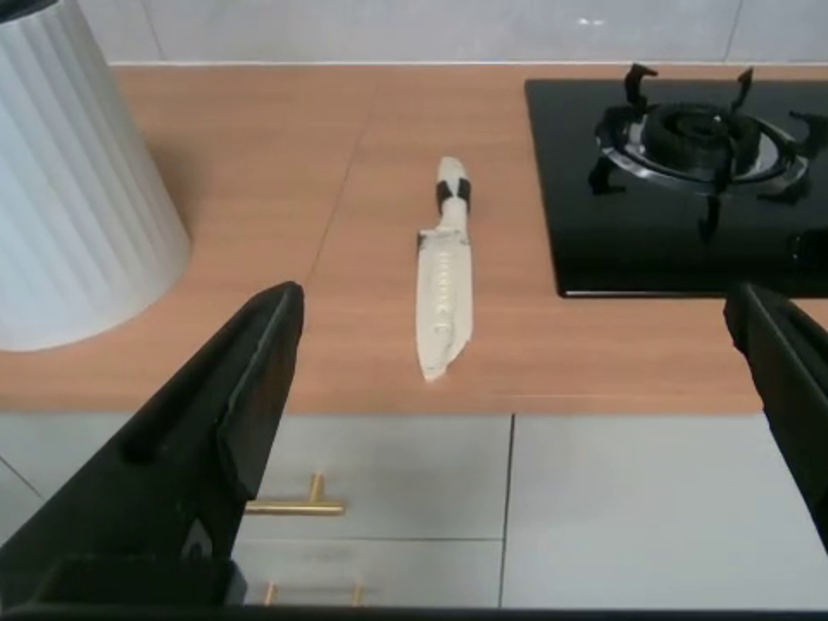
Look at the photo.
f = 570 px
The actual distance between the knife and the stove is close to 11.0 in.
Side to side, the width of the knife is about 1.6 in.
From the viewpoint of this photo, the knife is 16.4 in away.
